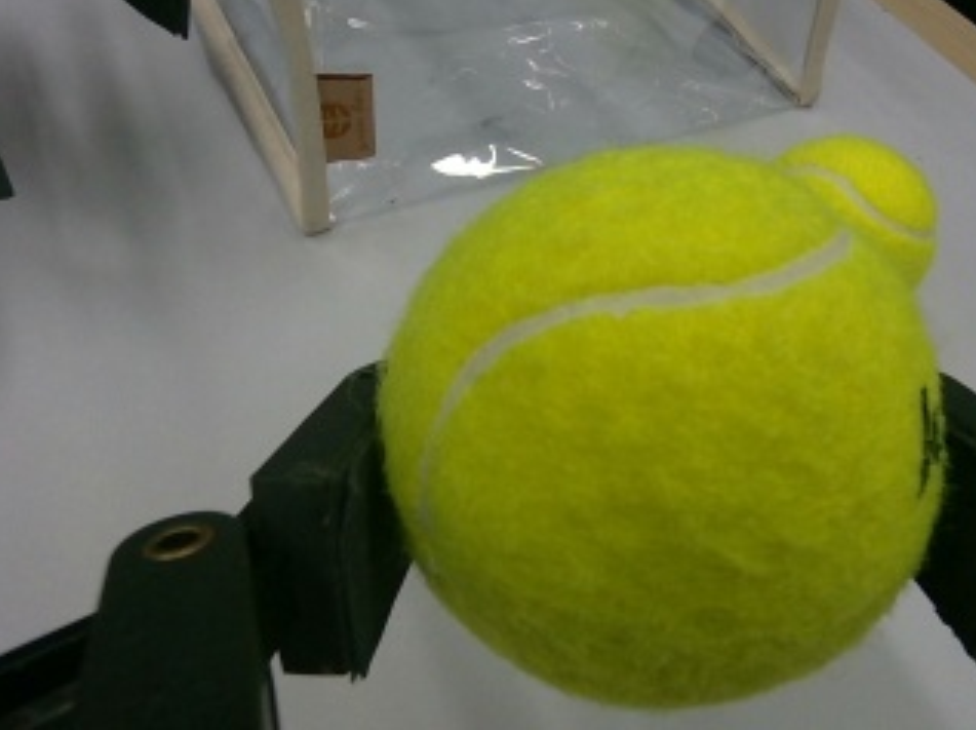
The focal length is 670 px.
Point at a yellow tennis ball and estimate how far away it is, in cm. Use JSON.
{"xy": [663, 423], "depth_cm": 5.7}
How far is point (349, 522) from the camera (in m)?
0.07
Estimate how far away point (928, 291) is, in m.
0.27
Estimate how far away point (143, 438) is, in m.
0.19
